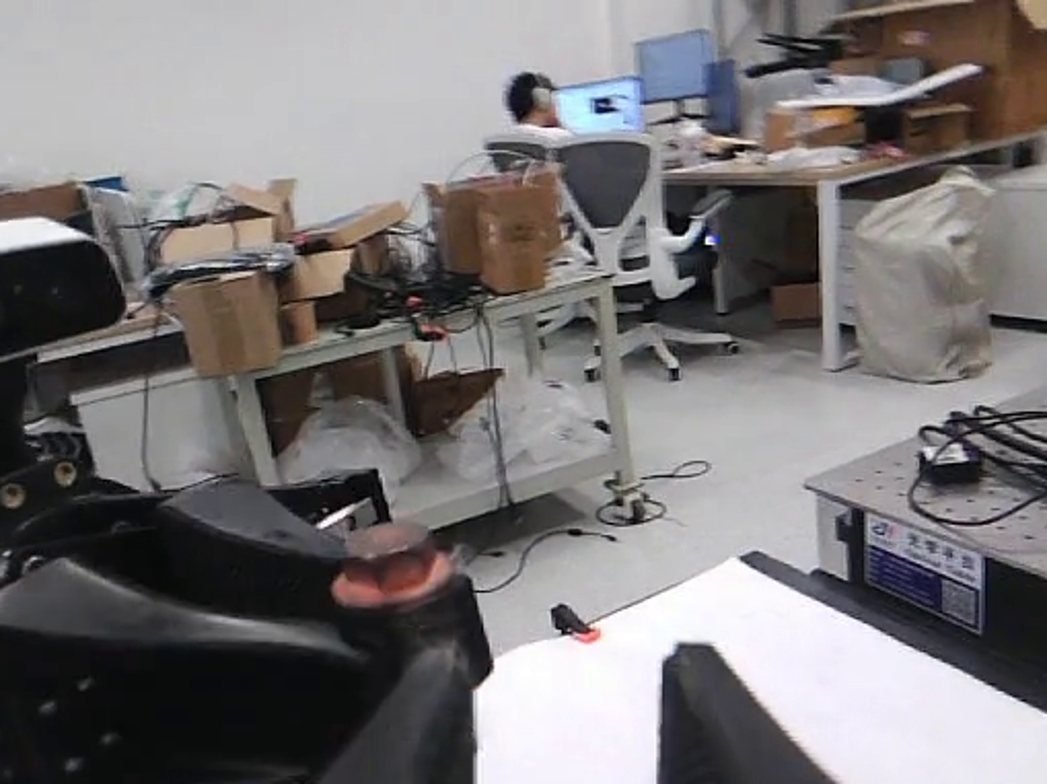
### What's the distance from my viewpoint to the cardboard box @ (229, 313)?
around 209.3cm

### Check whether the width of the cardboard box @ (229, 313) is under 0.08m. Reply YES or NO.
NO

